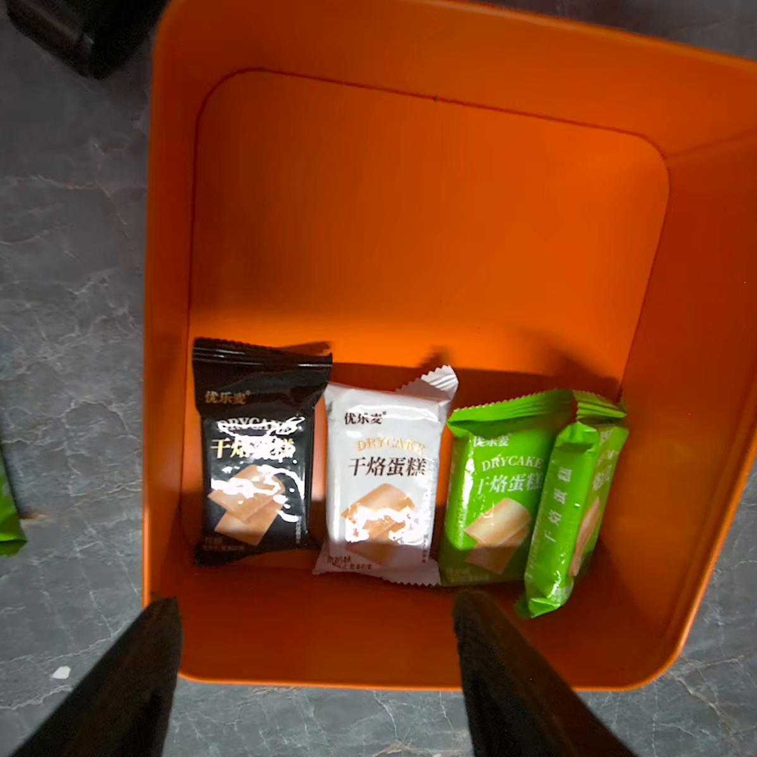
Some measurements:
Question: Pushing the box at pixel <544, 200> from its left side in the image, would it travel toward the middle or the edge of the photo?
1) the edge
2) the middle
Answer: 1

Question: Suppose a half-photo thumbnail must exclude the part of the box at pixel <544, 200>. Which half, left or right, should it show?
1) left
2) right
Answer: 1

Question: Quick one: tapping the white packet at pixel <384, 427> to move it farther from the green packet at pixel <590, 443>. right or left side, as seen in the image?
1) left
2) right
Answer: 2

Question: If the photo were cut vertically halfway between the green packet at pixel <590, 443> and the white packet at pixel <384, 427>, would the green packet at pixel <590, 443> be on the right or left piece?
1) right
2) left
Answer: 1

